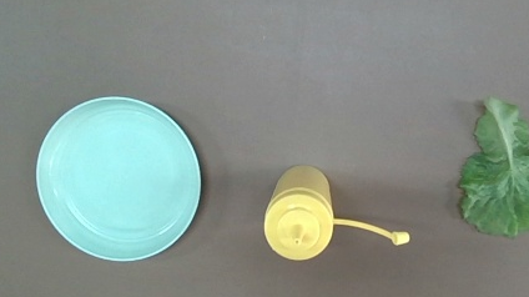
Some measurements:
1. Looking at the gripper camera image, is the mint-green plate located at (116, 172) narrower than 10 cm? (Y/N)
N
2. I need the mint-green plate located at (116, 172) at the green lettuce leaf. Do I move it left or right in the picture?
right
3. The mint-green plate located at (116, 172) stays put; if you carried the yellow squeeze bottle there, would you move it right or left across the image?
left
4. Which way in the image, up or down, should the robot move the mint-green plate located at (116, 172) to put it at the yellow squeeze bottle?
down
